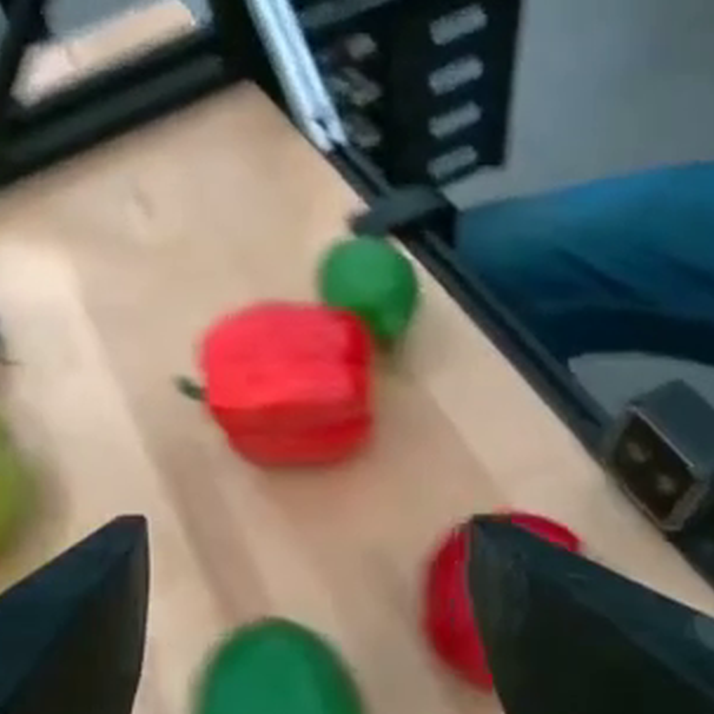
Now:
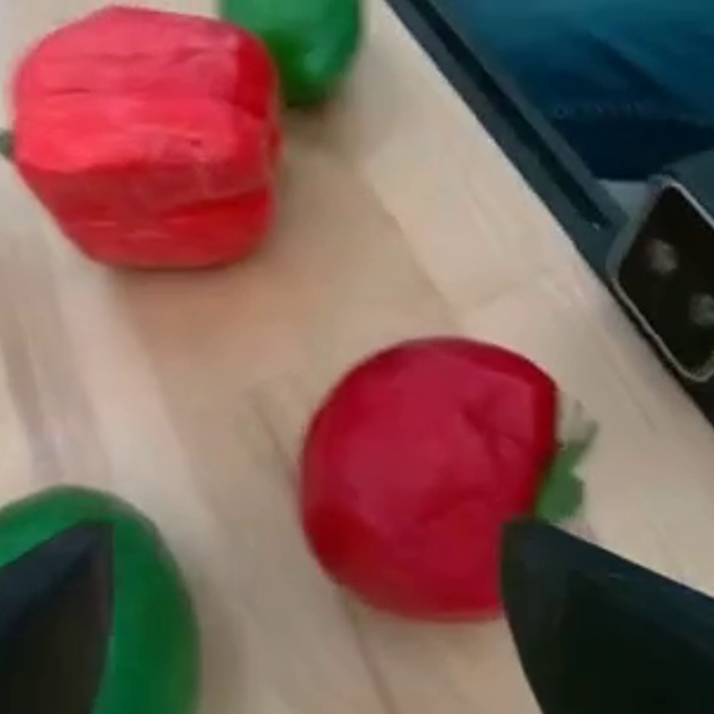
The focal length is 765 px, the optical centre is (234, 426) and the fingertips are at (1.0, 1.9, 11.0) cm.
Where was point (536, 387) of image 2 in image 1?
[567, 544]
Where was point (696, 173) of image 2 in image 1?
[649, 403]
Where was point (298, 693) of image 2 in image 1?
out of view
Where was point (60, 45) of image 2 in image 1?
[233, 330]
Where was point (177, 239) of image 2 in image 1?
[310, 446]
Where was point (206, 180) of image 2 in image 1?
[332, 410]
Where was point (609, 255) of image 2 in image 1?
[602, 449]
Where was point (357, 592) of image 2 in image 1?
[466, 681]
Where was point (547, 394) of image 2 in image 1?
[575, 548]
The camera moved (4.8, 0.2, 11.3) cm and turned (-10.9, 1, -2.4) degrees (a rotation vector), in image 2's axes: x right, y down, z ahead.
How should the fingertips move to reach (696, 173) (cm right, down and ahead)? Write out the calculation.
In image 1: (649, 403)
Lens distortion: small
With the camera's turn undone = (649, 403) rotated by (10.9, -1, 2.4) degrees = (644, 273)
Parallax in y = 273 - 173 = 100 px
Pixels from centre = 273 - 426 = -153 px
Depth = (focal length · move down - pixels from centre · move ahead) / parallax = (765 · 0.2 - (-153) · 11.3) / 100 = (153 - (-1728.9)) / 100 = 1881.9 / 100 = 18.8 cm
Right of the camera ≈ 11.5 cm
Down from the camera ≈ -6.3 cm
From the fingertips = (right, down, depth) - fingertips = (11.5, -6.3, 18.8) - (1.0, 1.9, 11.0) = (10.5, -8.2, 7.8) cm
Between the fingers? no
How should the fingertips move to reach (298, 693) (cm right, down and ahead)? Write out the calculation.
In image 1: out of view, so can't triangulate
Depth ≈ 20.1 cm
Right of the camera = (x - centre x) · depth / focal length = (298 - 234) · 20.1 / 765 = 1.7 cm
Down from the camera = (y - centre y) · depth / focal length = (693 - 426) · 20.1 / 765 = 7.0 cm
From the fingertips = (right, down, depth) - fingertips = (1.7, 7.0, 20.1) - (1.0, 1.9, 11.0) = (0.7, 5.1, 9.1) cm
Between the fingers? no
